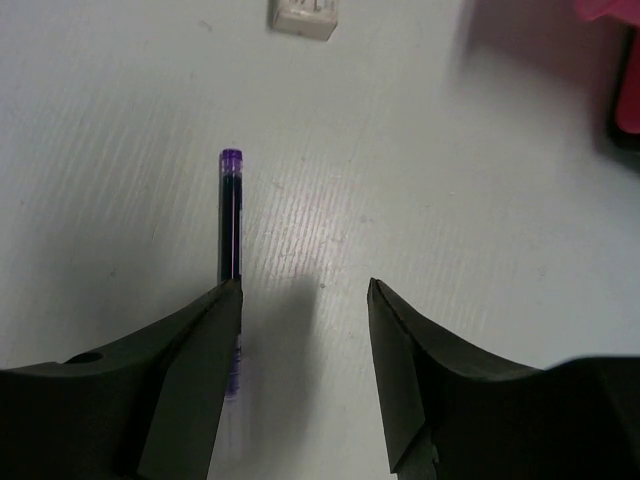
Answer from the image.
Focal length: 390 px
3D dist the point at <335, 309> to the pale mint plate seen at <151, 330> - not in this picture
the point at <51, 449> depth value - 5.0 cm
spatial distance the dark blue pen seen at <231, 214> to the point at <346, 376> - 9.9 cm
